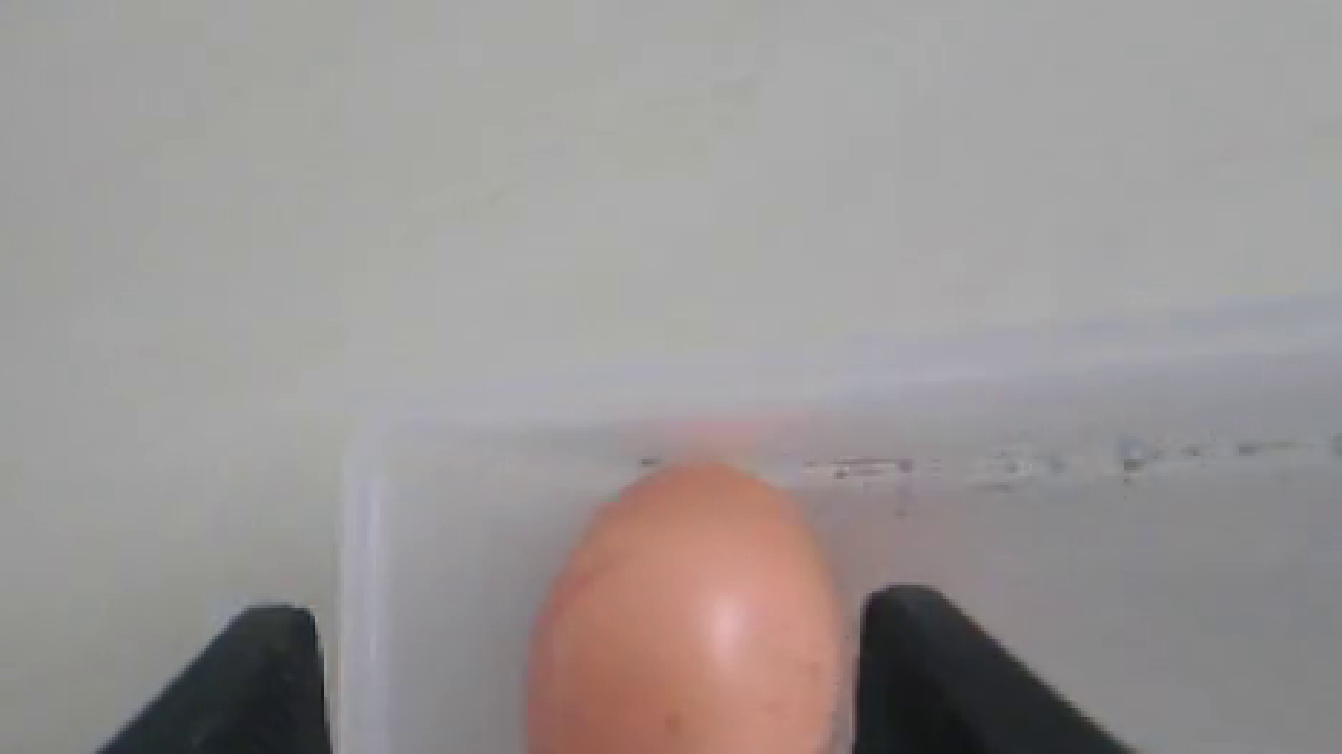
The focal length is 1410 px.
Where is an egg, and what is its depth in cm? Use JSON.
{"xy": [686, 680], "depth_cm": 17.3}
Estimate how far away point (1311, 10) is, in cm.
18.9
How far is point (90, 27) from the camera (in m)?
0.356
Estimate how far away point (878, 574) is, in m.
0.211
